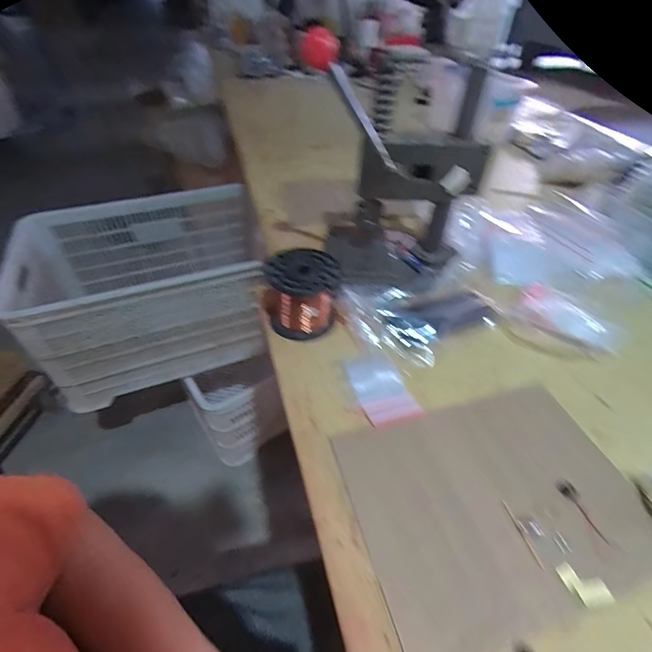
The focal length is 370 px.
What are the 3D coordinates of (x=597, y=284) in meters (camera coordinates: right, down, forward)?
(0.441, -0.068, 0.603)

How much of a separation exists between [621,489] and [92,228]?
3.770 feet

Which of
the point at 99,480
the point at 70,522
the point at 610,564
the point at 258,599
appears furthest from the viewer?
the point at 99,480

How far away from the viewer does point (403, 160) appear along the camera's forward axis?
0.506m

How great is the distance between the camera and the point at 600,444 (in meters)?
0.411

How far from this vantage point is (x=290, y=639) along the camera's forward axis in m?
0.446

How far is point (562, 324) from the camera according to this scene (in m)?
0.488

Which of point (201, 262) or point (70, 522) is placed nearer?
point (70, 522)

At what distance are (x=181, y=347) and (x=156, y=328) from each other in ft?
0.287

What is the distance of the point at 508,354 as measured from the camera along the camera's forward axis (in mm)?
493

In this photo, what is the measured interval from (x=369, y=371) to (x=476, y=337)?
16.3cm

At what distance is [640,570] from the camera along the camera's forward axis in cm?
31.9

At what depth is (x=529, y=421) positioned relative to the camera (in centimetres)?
40.4

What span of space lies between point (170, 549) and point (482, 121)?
1.461 meters

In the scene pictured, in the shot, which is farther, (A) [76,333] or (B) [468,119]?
(A) [76,333]

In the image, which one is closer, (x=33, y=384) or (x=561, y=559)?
(x=561, y=559)

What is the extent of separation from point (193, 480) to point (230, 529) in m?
0.191

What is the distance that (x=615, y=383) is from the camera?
477 millimetres

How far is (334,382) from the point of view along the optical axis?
45.8cm

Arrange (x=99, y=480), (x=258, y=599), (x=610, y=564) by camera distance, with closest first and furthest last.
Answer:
(x=610, y=564) → (x=258, y=599) → (x=99, y=480)

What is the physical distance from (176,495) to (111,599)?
0.959 m

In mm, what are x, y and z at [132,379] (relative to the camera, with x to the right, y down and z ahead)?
(-458, 126, 881)

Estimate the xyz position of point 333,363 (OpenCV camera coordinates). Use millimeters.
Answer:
(10, 49, 482)
